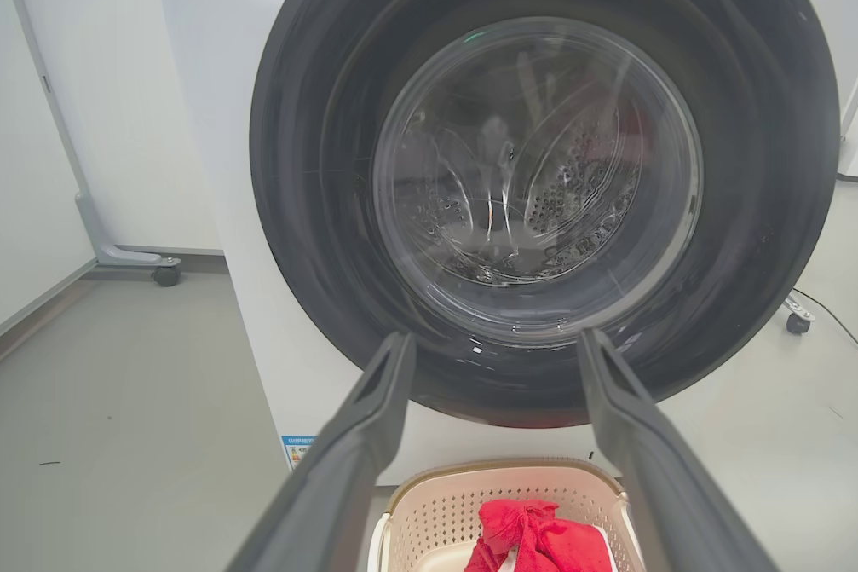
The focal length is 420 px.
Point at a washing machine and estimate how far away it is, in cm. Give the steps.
Pixel: (520, 147)
Edge pixels: (220, 227), (821, 227)
Apparent size = 821 - 220 = 601 px
True size ~ 51.2 cm
Distance from the camera = focal length * true size / apparent size = 420 * 51.2 / 601 = 35.8 cm
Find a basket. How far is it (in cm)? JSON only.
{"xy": [425, 534], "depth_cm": 48.8}
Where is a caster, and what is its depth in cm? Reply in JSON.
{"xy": [168, 274], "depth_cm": 93.9}
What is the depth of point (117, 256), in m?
0.91
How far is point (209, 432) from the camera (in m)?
0.64
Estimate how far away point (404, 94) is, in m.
0.34
